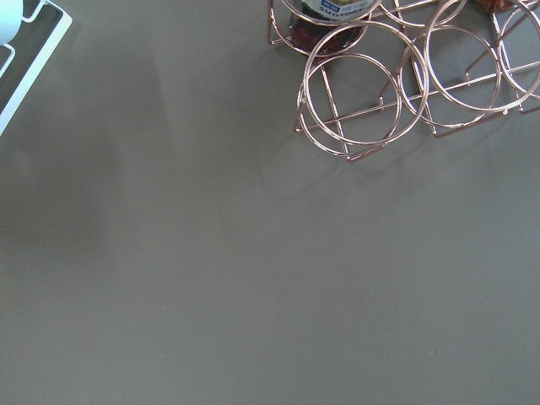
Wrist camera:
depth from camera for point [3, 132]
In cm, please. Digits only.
38.8
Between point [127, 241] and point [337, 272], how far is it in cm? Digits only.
21.0
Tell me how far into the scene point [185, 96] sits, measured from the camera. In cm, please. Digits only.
38.9
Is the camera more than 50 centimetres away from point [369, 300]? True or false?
false
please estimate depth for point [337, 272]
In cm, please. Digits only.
39.1
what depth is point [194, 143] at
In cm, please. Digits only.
38.9
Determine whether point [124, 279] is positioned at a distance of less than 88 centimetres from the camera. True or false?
true
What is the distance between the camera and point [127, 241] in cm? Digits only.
38.8
